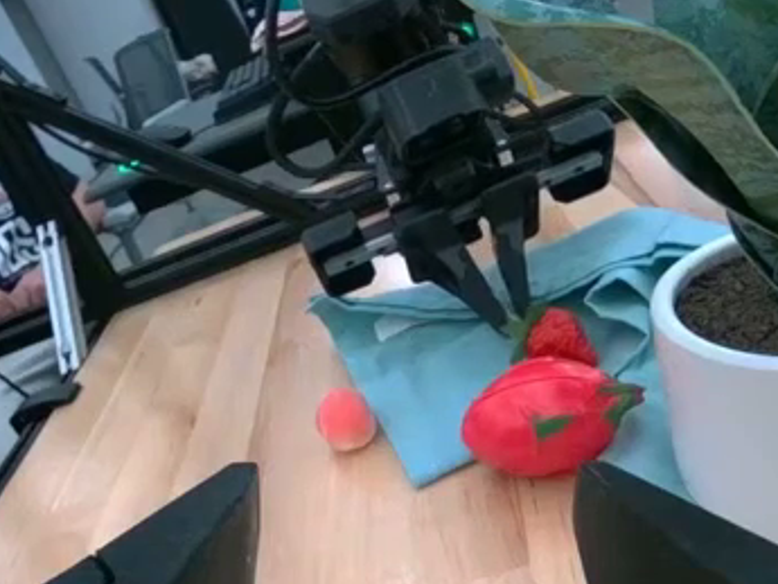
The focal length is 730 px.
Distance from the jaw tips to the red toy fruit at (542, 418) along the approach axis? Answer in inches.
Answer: Roughly 6.7 inches.
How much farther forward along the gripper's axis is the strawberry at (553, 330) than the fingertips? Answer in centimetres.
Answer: Roughly 25.5 centimetres.
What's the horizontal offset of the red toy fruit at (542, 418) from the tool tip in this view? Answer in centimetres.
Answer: 6.4 centimetres right.
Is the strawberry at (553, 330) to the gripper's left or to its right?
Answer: Right.
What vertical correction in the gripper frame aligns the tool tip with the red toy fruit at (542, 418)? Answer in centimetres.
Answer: 6.8 centimetres down.
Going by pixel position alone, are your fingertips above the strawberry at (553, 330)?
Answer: No.
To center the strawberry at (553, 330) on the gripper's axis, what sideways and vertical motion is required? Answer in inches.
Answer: 3.5 inches right; 2.3 inches down.
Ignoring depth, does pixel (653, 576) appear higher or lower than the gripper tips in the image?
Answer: Lower.
